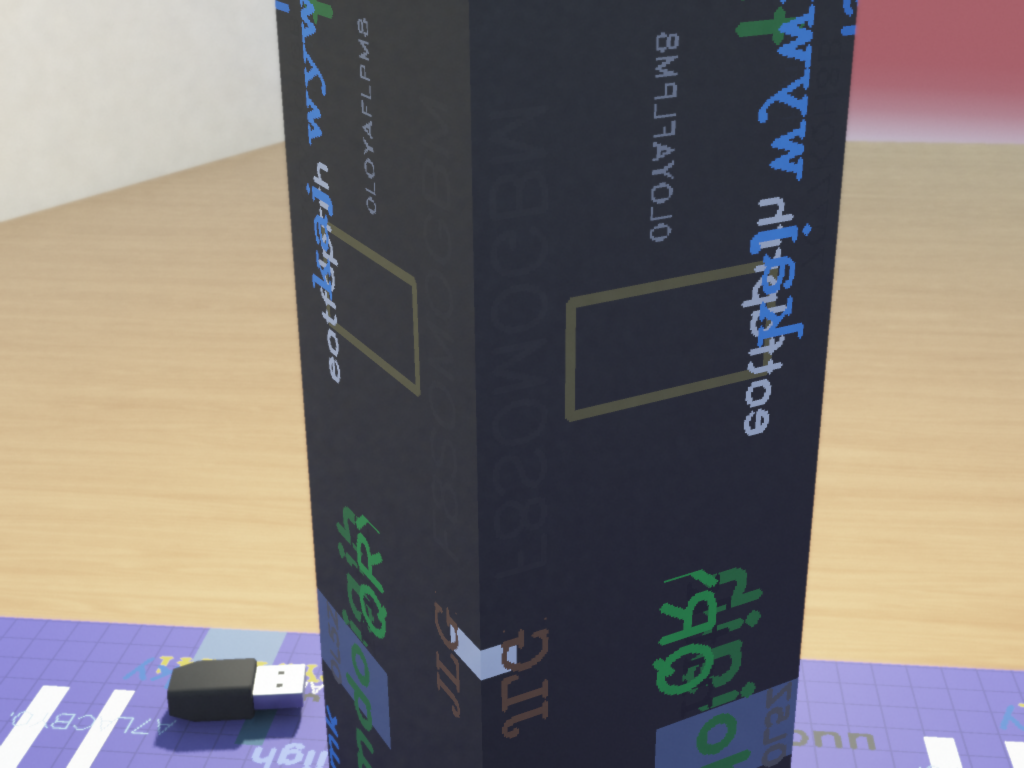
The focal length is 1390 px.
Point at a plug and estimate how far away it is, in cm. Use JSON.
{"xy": [233, 689], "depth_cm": 33.2}
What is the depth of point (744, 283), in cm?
21.2
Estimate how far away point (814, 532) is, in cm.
215.0
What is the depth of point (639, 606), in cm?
22.5
